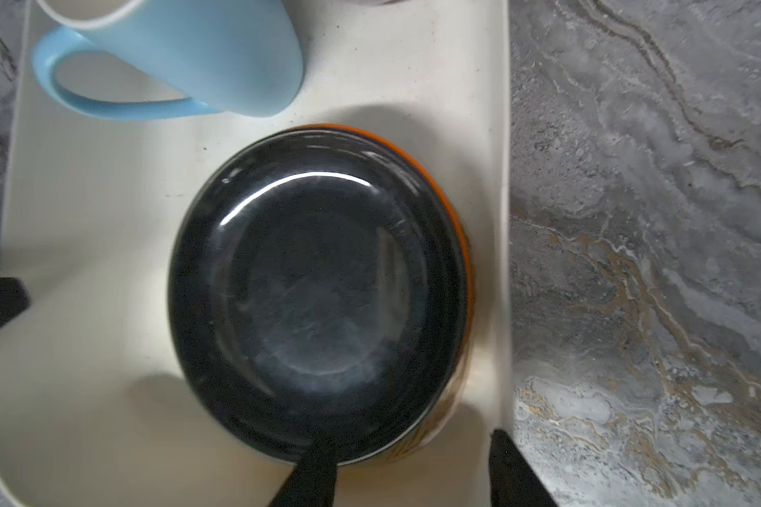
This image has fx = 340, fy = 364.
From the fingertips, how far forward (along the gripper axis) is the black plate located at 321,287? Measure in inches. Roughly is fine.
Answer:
3
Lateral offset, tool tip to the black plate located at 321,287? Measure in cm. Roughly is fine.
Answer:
left 4
